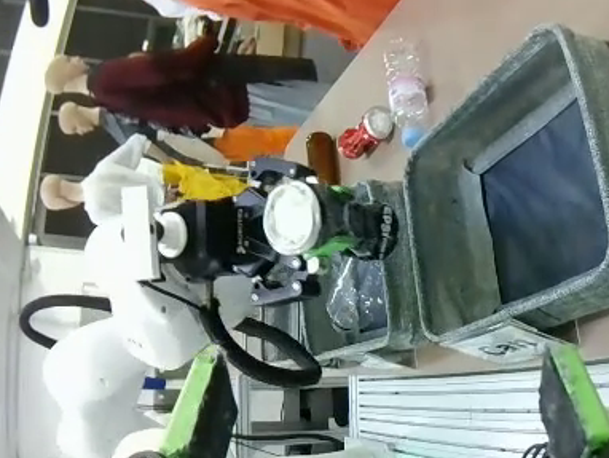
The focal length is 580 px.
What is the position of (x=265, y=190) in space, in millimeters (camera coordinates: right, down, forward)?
(-35, -34, 508)

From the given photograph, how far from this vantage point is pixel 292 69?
2400mm

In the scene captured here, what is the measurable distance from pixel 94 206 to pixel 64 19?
14.287 ft

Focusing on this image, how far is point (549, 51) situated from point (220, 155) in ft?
9.05

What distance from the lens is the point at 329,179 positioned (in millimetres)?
1112

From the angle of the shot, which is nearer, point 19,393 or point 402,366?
point 402,366

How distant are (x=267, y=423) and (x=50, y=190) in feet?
5.06

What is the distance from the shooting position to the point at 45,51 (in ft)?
18.74

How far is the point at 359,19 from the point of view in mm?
1003

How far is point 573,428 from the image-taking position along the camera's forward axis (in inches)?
4.15

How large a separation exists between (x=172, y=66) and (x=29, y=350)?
424.6 cm

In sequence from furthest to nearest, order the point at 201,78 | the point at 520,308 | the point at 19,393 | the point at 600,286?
the point at 19,393, the point at 201,78, the point at 520,308, the point at 600,286

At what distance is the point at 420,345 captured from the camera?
727 millimetres

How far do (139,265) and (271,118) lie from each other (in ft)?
6.94

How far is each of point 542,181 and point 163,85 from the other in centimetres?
194.6

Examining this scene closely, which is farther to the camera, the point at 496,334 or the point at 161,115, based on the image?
the point at 161,115

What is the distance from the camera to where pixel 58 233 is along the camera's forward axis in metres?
5.85

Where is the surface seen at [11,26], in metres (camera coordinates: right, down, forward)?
(-3.315, -2.192, 5.595)

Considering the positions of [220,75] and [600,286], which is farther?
[220,75]

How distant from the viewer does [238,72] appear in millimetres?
2327

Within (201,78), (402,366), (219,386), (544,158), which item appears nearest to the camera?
(219,386)

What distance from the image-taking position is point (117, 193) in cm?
264.1

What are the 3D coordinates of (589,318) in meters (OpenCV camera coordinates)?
(0.252, 0.082, 0.467)
